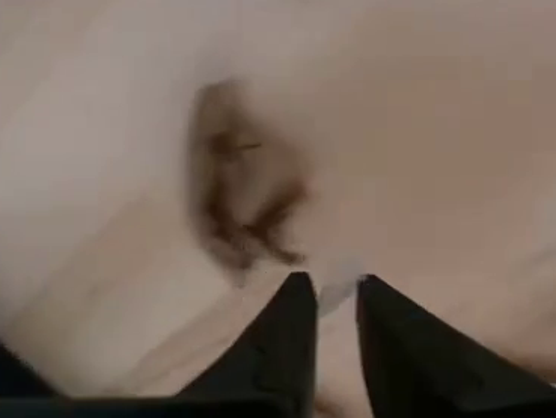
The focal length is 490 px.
For this image, determine the depth of the surface at column 445, row 74. (in centimetres)
Answer:
~13.4 cm
Is the gap between the camera and the surface at column 404, row 325 smaller than 3 cm? (Y/N)
Answer:
N
Need to know how much deeper the surface at column 538, row 311 is than the surface at column 278, row 340. (in centimetres)
Answer:
~8.6 cm
How far is the surface at column 100, row 89 from me, looking through this camera, in centimetres?
Answer:
~15.2 cm
